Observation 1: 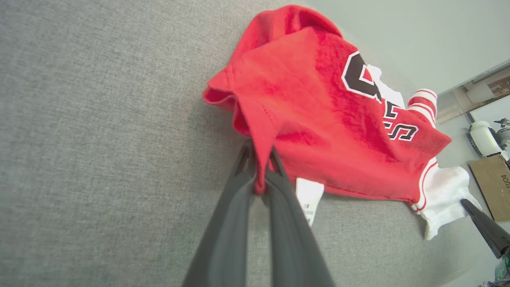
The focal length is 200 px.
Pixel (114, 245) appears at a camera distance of 0.103m.
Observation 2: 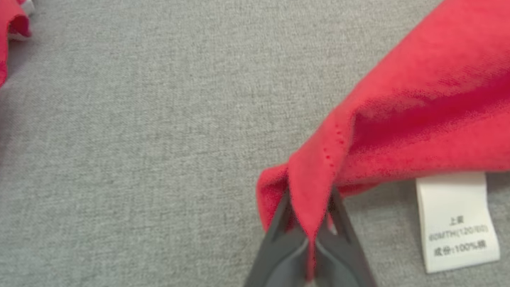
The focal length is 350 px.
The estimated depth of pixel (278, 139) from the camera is 0.141m.
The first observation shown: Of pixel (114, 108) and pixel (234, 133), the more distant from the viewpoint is pixel (234, 133).
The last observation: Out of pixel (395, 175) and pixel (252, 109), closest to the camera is pixel (395, 175).
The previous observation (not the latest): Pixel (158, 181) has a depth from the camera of 0.120m.
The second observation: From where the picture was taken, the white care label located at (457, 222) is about 0.106m away.
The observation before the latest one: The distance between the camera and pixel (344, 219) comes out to 0.193m.
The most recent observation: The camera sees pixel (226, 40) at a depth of 0.186m.
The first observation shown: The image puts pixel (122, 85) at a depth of 0.124m.
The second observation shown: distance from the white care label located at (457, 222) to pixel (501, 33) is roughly 0.065m
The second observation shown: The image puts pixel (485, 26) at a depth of 0.109m.
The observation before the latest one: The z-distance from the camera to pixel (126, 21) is 0.138m.
